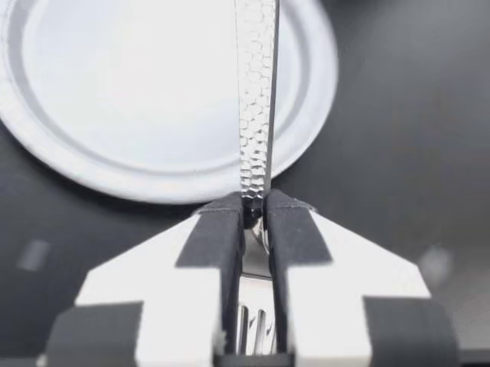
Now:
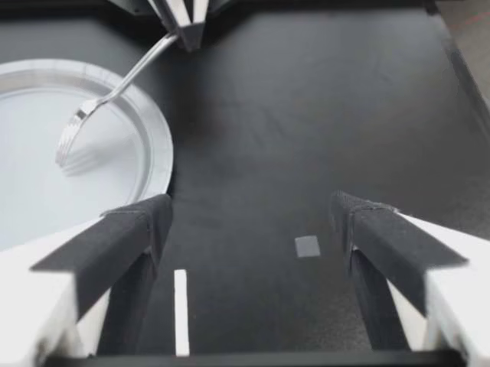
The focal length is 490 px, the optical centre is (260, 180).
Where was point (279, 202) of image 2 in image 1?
[421, 200]
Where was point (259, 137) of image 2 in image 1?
[419, 119]
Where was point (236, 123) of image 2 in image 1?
[399, 93]
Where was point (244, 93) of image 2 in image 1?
[416, 63]
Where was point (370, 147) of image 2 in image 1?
out of view
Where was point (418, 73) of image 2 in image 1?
out of view
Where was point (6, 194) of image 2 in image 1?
[135, 68]
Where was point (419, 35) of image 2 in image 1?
out of view
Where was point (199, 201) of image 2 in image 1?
[337, 163]
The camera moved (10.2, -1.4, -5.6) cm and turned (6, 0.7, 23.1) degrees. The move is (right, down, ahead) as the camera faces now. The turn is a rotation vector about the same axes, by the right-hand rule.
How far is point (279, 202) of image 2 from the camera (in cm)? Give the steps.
Match in image 1: (421, 200)
Lens distortion: small
With the camera's turn undone = (421, 200) rotated by (-6, -0.7, -23.1) degrees = (420, 186)
Parallax in x = 420 - 279 = 141 px
Pixels from centre = 420 - 260 = 160 px
Depth = (focal length * move right - pixels from centre * move ahead) / parallax = (490 * 10.2 - 160 * (-5.6)) / 141 = (4998 - (-896)) / 141 = 5894 / 141 = 41.8 cm
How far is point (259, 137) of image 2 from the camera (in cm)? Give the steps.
Match in image 1: (419, 119)
Lens distortion: small
With the camera's turn undone = (419, 119) rotated by (-6, -0.7, -23.1) degrees = (385, 114)
Parallax in x = 385 - 259 = 126 px
Pixels from centre = 385 - 260 = 125 px
Depth = (focal length * move right - pixels from centre * move ahead) / parallax = (490 * 10.2 - 125 * (-5.6)) / 126 = (4998 - (-700)) / 126 = 5698 / 126 = 45.2 cm
